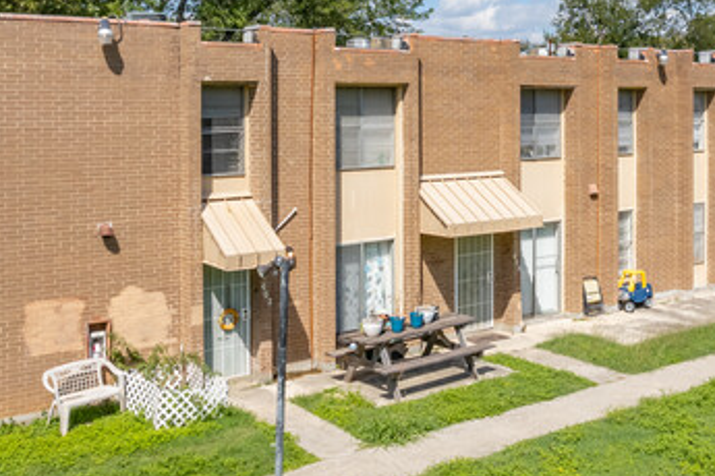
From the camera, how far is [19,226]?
1337cm

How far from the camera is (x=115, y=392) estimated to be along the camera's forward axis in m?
13.9

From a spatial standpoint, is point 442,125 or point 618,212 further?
point 618,212

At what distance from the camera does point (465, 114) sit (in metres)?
18.5

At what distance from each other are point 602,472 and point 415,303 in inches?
276

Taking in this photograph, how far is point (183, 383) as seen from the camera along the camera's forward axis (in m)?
14.4

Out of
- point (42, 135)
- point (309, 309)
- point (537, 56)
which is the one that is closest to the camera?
point (42, 135)

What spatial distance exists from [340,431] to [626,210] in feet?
40.1

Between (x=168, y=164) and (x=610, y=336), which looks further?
(x=610, y=336)

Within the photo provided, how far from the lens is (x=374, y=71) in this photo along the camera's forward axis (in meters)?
16.5

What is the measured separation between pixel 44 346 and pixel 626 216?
50.3 ft

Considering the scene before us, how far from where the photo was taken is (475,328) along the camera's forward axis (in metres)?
19.4

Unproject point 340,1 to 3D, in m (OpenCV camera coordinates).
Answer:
(-0.78, -11.16, 37.18)

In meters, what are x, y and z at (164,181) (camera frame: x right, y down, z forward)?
(-3.41, -1.04, 14.54)

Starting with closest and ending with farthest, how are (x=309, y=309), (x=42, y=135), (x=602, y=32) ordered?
1. (x=42, y=135)
2. (x=309, y=309)
3. (x=602, y=32)

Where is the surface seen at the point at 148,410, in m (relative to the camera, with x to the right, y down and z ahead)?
(-3.36, 2.75, 13.62)

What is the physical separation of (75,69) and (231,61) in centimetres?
270

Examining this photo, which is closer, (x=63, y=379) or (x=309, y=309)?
(x=63, y=379)

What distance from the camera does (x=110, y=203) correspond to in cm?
1410

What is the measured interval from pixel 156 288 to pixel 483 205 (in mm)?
7285

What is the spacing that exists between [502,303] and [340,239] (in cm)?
489

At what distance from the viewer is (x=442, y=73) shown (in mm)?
17948

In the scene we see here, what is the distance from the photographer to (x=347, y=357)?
1614 cm
